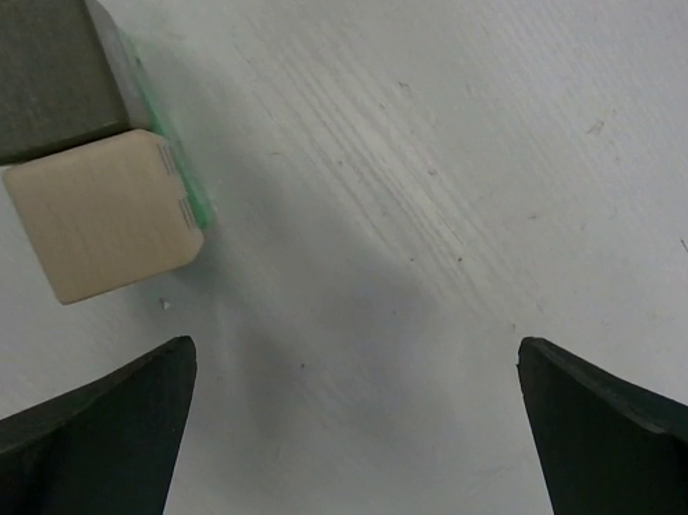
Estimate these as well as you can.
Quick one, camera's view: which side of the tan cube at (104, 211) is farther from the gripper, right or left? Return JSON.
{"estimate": "left"}
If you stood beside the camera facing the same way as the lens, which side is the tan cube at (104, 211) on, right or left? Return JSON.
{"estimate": "left"}
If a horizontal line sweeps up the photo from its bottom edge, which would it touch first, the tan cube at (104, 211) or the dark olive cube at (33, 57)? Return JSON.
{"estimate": "the tan cube"}
